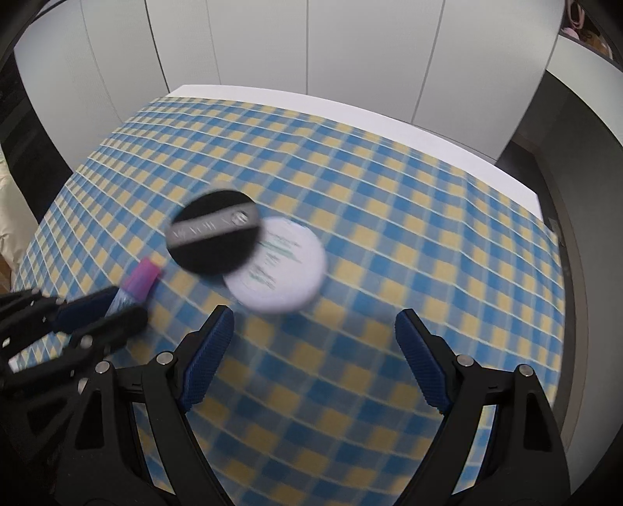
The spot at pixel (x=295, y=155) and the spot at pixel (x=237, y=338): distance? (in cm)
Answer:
14.4 centimetres.
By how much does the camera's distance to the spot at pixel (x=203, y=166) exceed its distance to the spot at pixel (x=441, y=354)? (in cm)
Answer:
10.9 centimetres.
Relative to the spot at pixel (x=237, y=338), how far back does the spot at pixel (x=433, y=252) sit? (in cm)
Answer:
2.6 centimetres.
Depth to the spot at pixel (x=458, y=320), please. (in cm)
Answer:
12.3 centimetres.
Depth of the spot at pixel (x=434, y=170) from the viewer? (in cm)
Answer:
18.5 centimetres.
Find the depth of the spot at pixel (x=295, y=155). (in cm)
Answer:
18.8 centimetres.
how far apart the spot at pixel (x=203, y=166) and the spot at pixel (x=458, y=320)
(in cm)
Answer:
22.4 centimetres.
